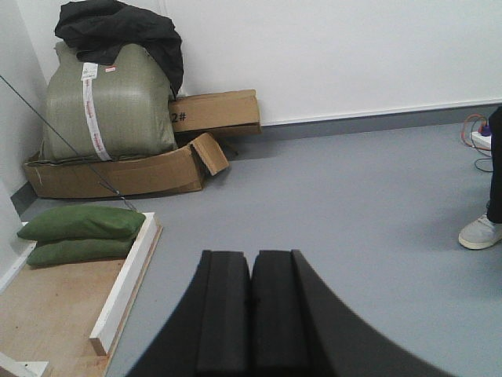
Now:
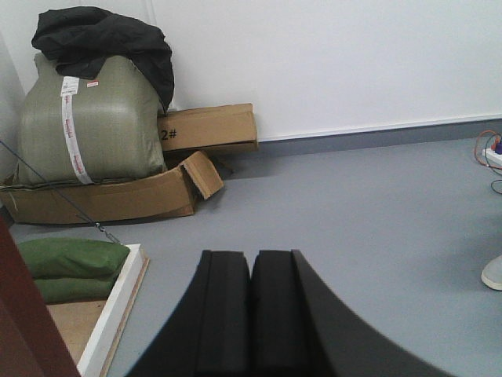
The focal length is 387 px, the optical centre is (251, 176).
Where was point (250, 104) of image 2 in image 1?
[254, 90]
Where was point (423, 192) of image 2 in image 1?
[411, 170]
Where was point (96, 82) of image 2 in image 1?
[114, 68]
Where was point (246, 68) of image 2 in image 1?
[250, 56]
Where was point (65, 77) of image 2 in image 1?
[85, 63]
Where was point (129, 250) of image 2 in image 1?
[144, 216]
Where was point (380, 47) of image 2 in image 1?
[374, 37]
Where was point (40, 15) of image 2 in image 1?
[62, 6]
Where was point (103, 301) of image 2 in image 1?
[123, 260]
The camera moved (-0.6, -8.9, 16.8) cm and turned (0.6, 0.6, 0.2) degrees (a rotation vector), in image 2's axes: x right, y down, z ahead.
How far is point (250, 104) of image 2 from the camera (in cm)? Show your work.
Same point in image 1: (254, 90)
Lens distortion: small
Corrected for the turn = (254, 90) rotated by (-0.6, -0.6, -0.2) degrees = (250, 94)
Shift in y = 94 - 104 = -10 px
Pixels from centre = 94 - 176 = -82 px
Depth = (focal length × move down - pixels from centre × move ahead) / shift = (387 × (-8.9) - (-82) × 16.8) / (-10) = (-3444.3 - (-1377.6)) / (-10) = -2066.7 / (-10) = 206.7 cm
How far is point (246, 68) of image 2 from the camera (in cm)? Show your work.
Same point in image 1: (250, 56)
Lens distortion: small
Corrected for the turn = (250, 56) rotated by (-0.6, -0.6, -0.2) degrees = (246, 60)
Shift in y = 60 - 68 = -8 px, too small to triangulate
Depth ≈ 205.4 cm
